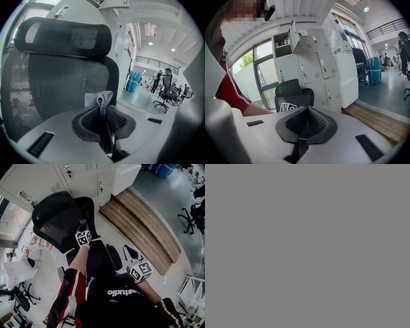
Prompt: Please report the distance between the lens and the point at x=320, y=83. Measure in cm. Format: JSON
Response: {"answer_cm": 72.6}

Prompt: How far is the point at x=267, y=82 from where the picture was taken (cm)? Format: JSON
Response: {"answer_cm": 128.8}

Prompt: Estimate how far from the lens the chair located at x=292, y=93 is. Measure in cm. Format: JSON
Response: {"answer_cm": 53.8}

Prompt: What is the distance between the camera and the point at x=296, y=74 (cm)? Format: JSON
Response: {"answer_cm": 65.6}

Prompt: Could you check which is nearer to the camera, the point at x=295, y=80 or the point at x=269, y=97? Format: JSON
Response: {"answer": "point at x=295, y=80"}

